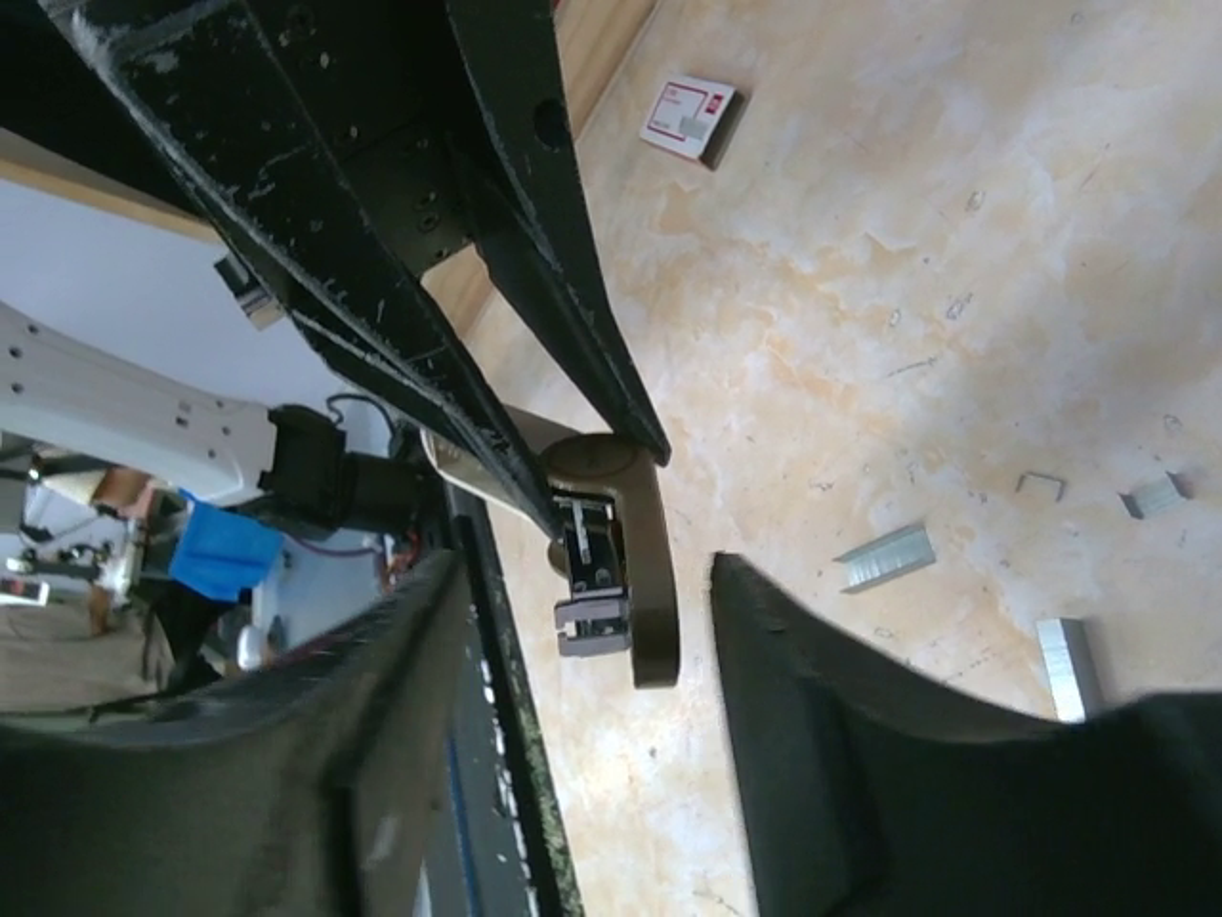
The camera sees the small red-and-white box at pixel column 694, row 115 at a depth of 387 mm.
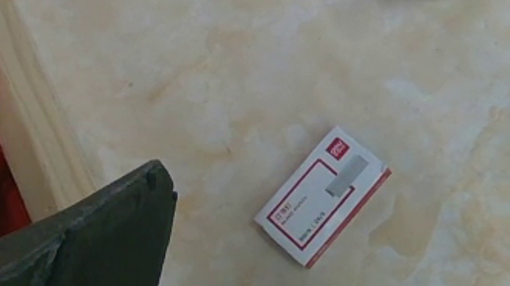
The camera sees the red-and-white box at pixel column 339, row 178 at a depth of 319 mm.
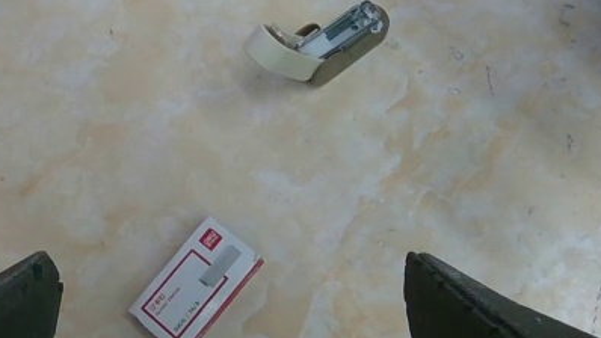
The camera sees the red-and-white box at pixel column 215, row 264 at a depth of 319 mm.
